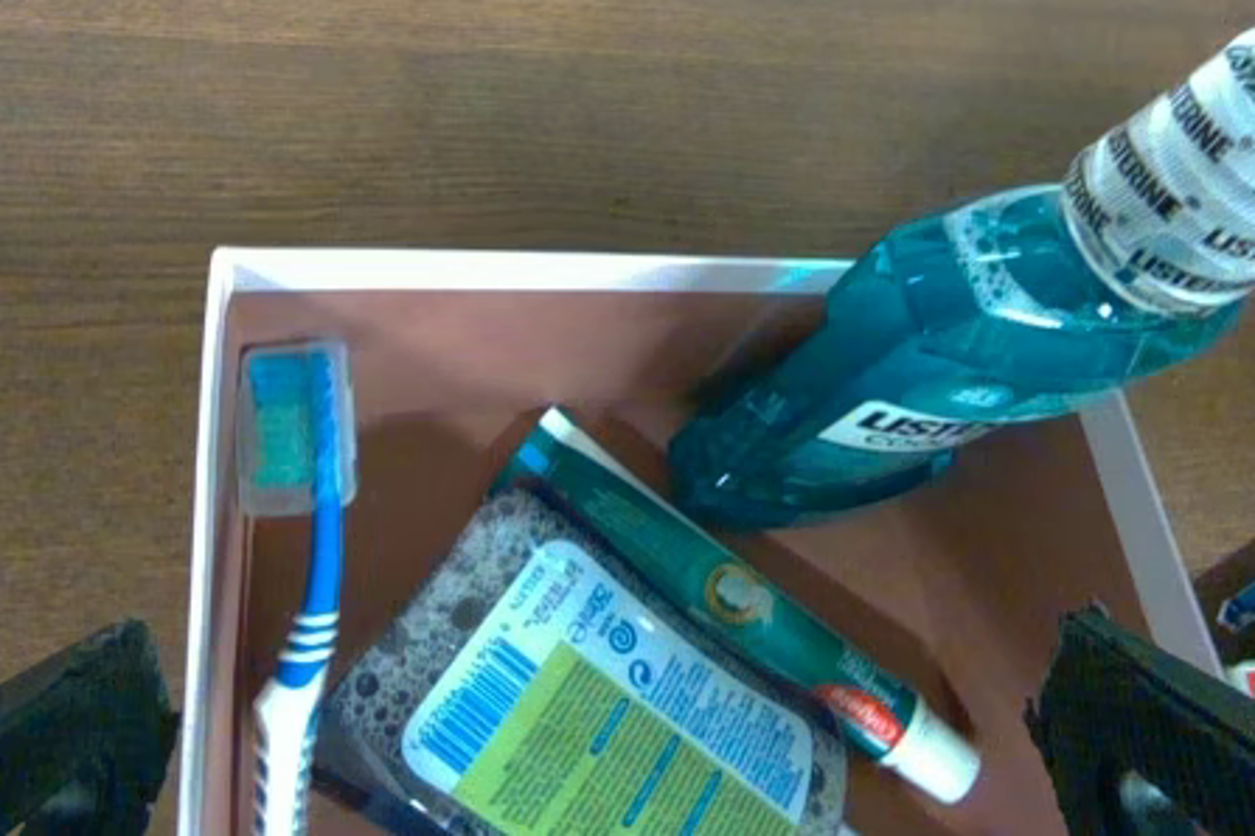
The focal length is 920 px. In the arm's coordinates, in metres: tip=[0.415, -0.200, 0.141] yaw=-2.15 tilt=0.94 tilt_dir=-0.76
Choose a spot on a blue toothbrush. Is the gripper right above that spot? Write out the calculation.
Blue toothbrush: at (301, 478)
Where the gripper would land: (478, 727)
Error right in the picture ≈ -0.039 m
Error up in the picture ≈ 0.039 m
Picture right, in the arm's axes = (cos(yaw), sin(yaw)) = (cos(-2.15), sin(-2.15)) = (-0.547, -0.837)
Picture up, in the arm's axes = (-sin(yaw), cos(yaw)) = (0.837, -0.547)
Move = error right × picture right + error up × picture up = -0.039 × (-0.547, -0.837) + 0.039 × (0.837, -0.547) = (0.054, 0.011) m
New position = tip + move = (0.415, -0.200) + (0.054, 0.011) = (0.469, -0.189) m
Distance to move = √(0.054² + 0.011²) = 0.055 m
Lined up (within 0.02 m)? 0.055 ≥ 0.02, so no
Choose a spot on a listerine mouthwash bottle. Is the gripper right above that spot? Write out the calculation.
Listerine mouthwash bottle: at (1062, 287)
Where the gripper would land: (478, 727)
Error right in the picture ≈ 0.079 m
Error up in the picture ≈ 0.064 m
Picture right, in the arm's axes = (cos(yaw), sin(yaw)) = (cos(-2.15), sin(-2.15)) = (-0.547, -0.837)
Picture up, in the arm's axes = (-sin(yaw), cos(yaw)) = (0.837, -0.547)
Move = error right × picture right + error up × picture up = 0.079 × (-0.547, -0.837) + 0.064 × (0.837, -0.547) = (0.010, -0.101) m
New position = tip + move = (0.415, -0.200) + (0.010, -0.101) = (0.425, -0.301) m
Distance to move = √(0.010² + (-0.101)²) = 0.101 m
Lined up (within 0.02 m)? 0.101 ≥ 0.02, so no
